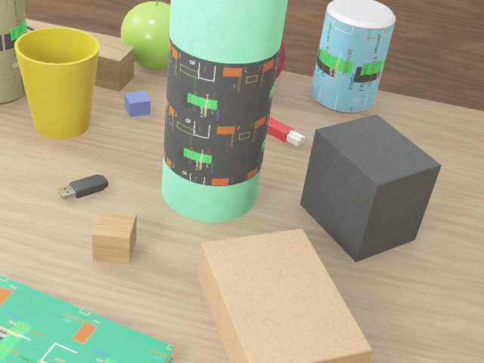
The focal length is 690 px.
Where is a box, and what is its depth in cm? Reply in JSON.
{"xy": [367, 185], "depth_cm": 53.7}
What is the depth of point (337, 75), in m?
0.742
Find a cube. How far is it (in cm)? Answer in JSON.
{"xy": [114, 237], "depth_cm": 52.8}
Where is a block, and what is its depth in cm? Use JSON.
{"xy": [137, 103], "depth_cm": 71.0}
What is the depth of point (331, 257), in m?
0.579
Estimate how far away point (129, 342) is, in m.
0.470
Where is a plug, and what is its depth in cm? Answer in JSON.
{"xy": [84, 187], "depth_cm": 60.3}
